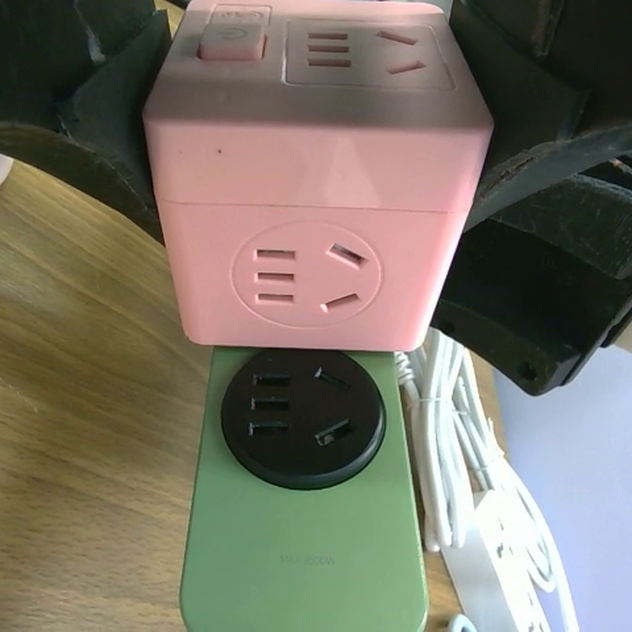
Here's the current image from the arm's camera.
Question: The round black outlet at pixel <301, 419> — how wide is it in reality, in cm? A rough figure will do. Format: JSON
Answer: {"value_cm": 4}

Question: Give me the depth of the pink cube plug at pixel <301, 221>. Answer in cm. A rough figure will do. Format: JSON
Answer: {"value_cm": 10}

